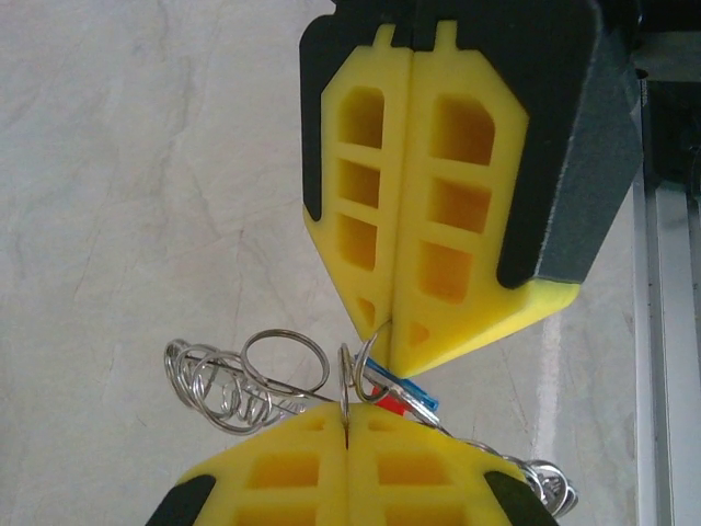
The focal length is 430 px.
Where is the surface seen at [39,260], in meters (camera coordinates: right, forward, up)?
(-0.228, 0.319, 0.003)

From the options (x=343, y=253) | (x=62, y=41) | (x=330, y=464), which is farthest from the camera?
(x=62, y=41)

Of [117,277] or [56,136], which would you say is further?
[56,136]

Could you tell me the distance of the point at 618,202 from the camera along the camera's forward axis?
0.084 m

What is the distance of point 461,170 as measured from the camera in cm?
6.6

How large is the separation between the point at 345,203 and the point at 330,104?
1.9 centimetres

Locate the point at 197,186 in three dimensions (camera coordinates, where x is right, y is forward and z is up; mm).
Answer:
(-116, 341, 62)

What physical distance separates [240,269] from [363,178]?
24.0 centimetres

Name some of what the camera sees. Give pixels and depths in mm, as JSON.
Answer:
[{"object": "table", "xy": [131, 164], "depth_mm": 352}]

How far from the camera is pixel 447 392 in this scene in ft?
0.886

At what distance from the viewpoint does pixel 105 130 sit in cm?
36.8

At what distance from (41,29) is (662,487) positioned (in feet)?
2.075

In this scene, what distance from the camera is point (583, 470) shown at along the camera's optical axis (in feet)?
0.819

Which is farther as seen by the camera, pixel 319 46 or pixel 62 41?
pixel 62 41

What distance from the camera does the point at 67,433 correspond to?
10.56 inches

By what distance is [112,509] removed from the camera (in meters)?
0.250

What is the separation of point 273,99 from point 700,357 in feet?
1.215

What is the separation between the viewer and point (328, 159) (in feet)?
0.276
